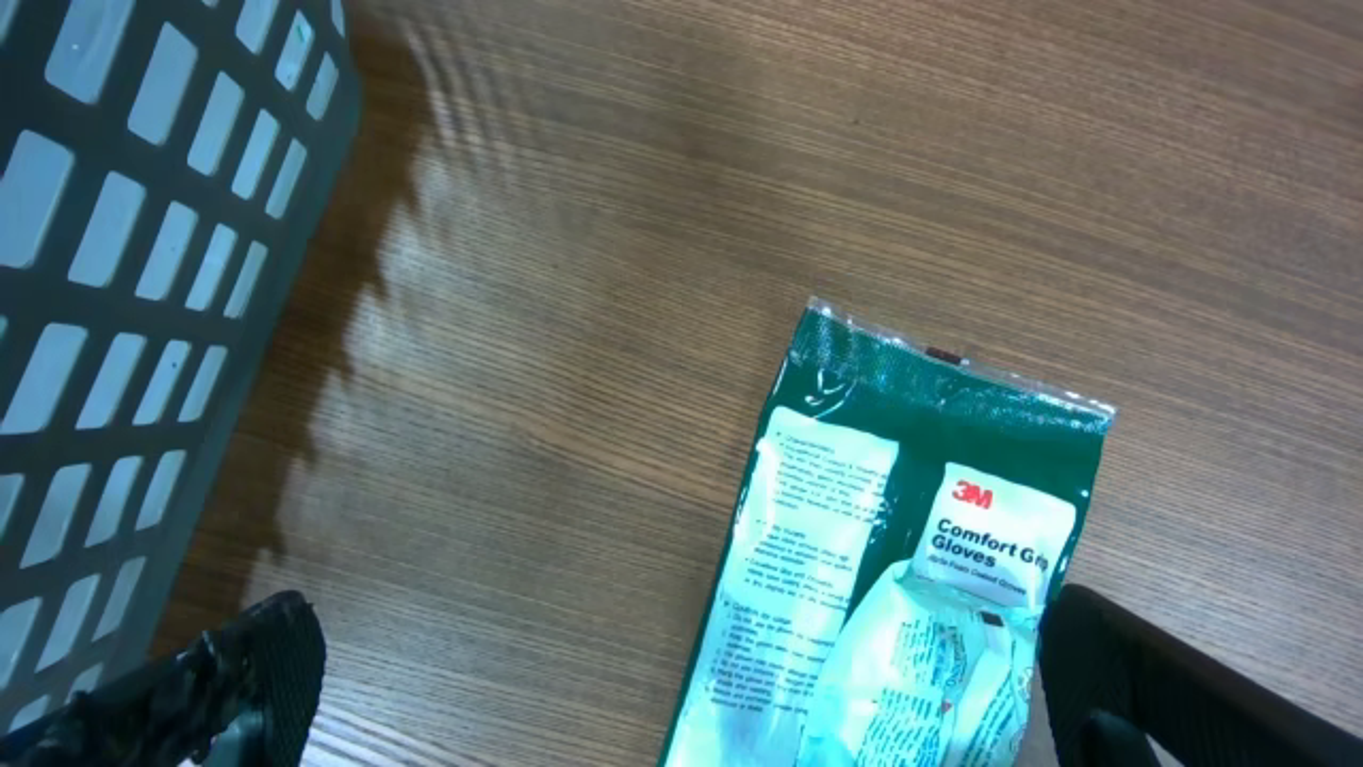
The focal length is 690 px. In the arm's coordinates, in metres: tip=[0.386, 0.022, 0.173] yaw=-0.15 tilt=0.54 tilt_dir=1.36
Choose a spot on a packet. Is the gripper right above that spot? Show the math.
Packet: at (910, 510)
Where the gripper would land: (663, 507)
Gap right in the image ≈ 0.096 m
Gap up in the image ≈ 0.001 m
Image right, in the arm's axes = (cos(yaw), sin(yaw)) = (cos(-0.15), sin(-0.15)) = (0.989, -0.149)
Image up, in the arm's axes = (-sin(yaw), cos(yaw)) = (0.149, 0.989)
Move = gap right · image right + gap up · image up = 0.096 · (0.989, -0.149) + 0.001 · (0.149, 0.989) = (0.095, -0.013) m
Goal = tip + move = (0.386, 0.022) + (0.095, -0.013) = (0.481, 0.009) m
Length of the move = √(0.095² + (-0.013)²) = 0.096 m
Lined up (within 0.02 m)? 0.096 ≥ 0.02, so no
